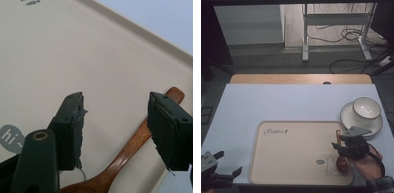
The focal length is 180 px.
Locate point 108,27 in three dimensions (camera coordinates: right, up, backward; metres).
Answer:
(0.015, 0.087, -0.220)

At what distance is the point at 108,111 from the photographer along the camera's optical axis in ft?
0.553

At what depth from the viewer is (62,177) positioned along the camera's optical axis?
0.465ft

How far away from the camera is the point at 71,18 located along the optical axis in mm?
229

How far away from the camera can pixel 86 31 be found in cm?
21.8

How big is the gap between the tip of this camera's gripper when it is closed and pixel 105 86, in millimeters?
71

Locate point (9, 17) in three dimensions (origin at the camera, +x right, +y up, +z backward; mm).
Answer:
(-114, 105, -233)

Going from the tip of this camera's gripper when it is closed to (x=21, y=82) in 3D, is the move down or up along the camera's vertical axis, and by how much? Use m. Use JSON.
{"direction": "up", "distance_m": 0.021}

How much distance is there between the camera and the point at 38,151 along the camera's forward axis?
0.060 m

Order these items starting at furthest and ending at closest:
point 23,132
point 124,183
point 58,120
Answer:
point 23,132 > point 124,183 > point 58,120

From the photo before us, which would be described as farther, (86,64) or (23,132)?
(86,64)

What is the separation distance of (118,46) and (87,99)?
3.01 inches

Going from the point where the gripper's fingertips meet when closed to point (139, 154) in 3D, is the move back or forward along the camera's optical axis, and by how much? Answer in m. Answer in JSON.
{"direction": "forward", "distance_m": 0.037}

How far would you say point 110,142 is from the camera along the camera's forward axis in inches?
6.10

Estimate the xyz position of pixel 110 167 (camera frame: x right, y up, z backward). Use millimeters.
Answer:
(11, -56, -138)

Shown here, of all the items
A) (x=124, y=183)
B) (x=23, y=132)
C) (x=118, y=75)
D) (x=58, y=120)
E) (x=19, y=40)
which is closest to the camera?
(x=58, y=120)

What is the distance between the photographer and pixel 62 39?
213 millimetres

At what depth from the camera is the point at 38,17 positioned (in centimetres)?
23.2

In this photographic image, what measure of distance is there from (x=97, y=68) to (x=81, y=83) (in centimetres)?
2.5

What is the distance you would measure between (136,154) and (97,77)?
86mm

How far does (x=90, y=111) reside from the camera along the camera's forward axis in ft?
0.554

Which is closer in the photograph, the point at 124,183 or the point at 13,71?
the point at 124,183

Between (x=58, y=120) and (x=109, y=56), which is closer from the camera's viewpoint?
(x=58, y=120)

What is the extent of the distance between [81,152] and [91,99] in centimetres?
5.2

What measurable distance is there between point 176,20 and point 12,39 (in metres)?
0.213

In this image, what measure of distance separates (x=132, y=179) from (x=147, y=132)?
0.131ft

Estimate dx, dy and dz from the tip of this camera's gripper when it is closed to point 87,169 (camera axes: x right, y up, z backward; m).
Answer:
(-0.019, -0.054, -0.032)
